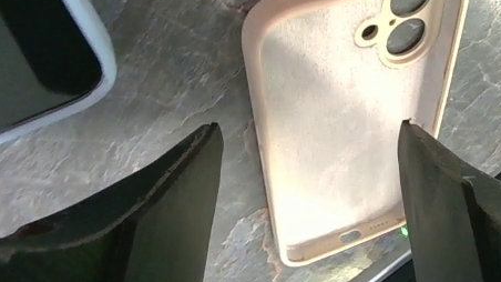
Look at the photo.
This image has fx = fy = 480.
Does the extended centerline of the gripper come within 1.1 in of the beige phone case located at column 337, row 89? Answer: Yep
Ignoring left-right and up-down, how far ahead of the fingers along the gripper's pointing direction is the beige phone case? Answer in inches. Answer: 1.0 in
